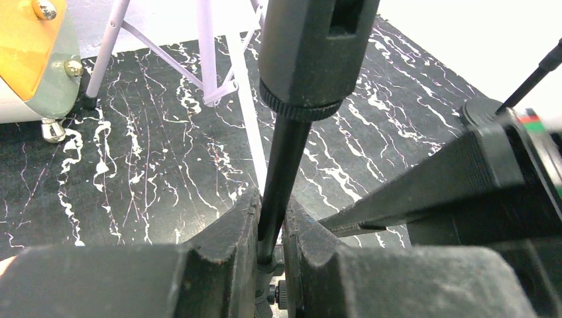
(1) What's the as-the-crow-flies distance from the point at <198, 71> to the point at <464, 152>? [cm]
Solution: Around 48.1 cm.
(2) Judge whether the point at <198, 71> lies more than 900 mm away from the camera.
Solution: no
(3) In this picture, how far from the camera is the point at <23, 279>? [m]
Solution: It's roughly 0.031 m from the lens.
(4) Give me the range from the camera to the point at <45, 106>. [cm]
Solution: Estimated at 32.2 cm.
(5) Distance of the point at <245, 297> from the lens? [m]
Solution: Approximately 0.075 m.
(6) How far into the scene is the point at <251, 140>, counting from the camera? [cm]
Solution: Estimated at 30.7 cm.
